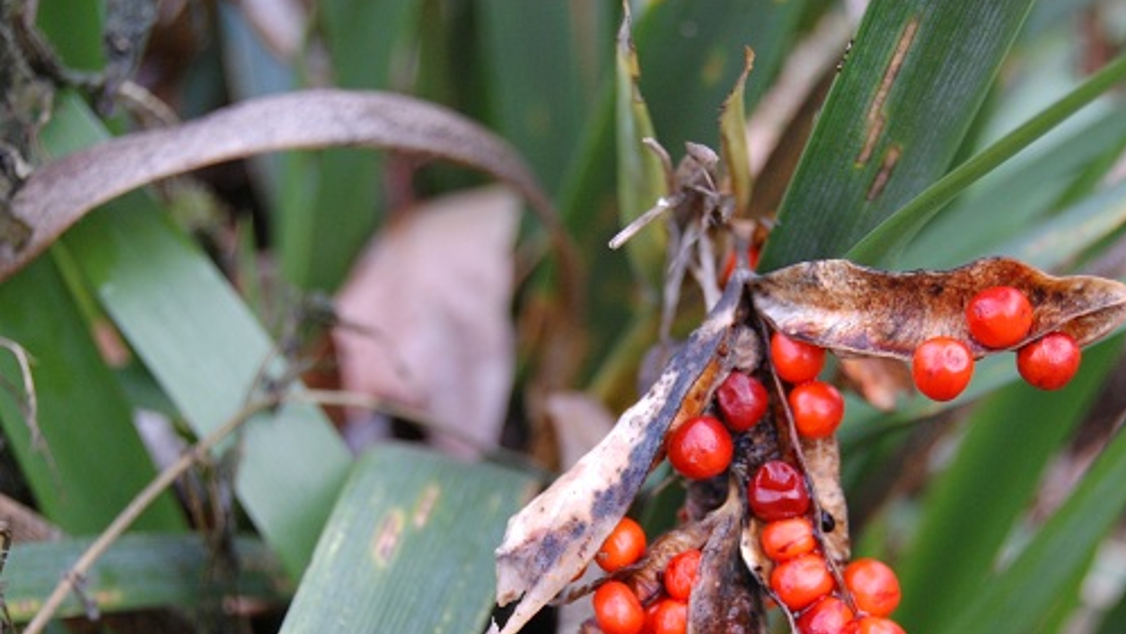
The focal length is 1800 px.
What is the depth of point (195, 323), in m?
0.305
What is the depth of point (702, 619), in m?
0.233
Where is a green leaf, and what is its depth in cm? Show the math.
Position in the image: (204, 353)
Edges: (50, 127), (321, 524)
Span in pixels = √((321 - 50)² + (524 - 127)²) = 481 px
Physical span ≈ 8.1 cm
Depth = focal length × physical span / span in pixels = 1800 × 8.1 / 481 = 30.3 cm
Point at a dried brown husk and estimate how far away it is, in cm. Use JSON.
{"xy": [928, 303], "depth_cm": 24.2}
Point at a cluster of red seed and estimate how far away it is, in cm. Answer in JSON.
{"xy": [793, 583], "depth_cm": 23.6}
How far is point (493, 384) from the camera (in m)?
0.393
